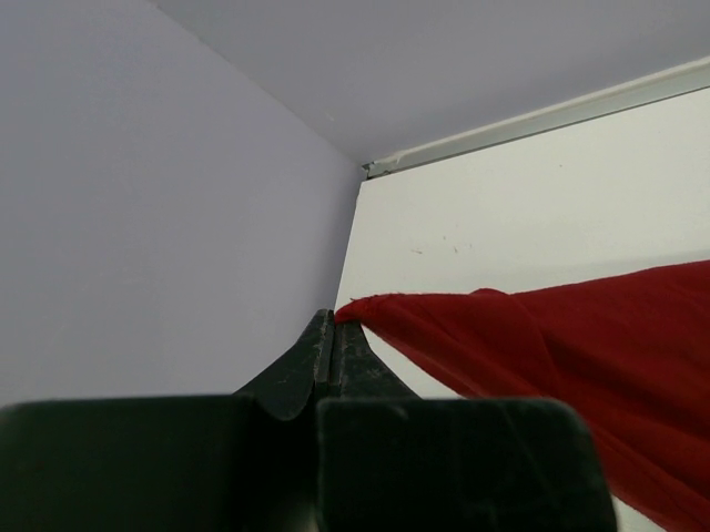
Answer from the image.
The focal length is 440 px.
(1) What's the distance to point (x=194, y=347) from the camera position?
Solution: 49.9 centimeters
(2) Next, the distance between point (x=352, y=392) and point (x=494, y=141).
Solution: 53.6 centimeters
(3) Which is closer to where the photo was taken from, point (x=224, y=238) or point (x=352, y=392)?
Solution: point (x=352, y=392)
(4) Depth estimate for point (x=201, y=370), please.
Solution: 50.4 centimeters
